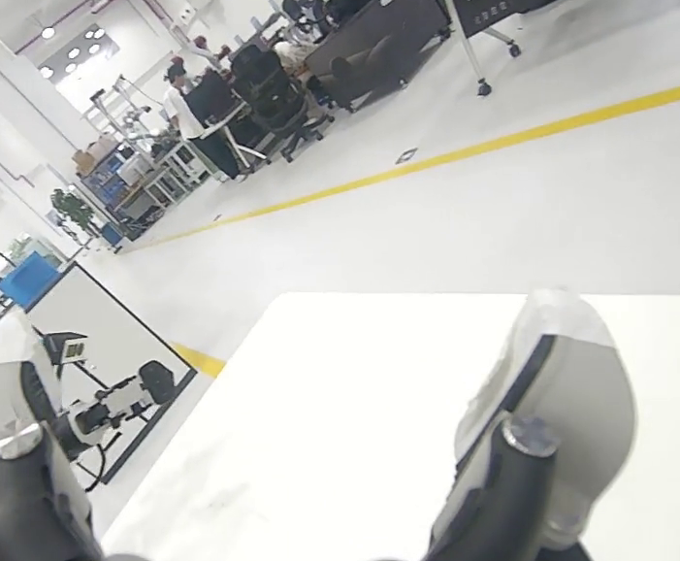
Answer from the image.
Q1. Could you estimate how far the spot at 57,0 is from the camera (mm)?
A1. 5110 mm

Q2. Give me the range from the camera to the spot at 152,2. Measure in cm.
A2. 574.3 cm

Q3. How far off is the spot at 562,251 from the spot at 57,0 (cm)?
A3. 641.0 cm

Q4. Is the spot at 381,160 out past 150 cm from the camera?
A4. Yes

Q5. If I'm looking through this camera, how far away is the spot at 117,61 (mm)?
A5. 5517 mm

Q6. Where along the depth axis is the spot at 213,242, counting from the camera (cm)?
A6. 388.0 cm

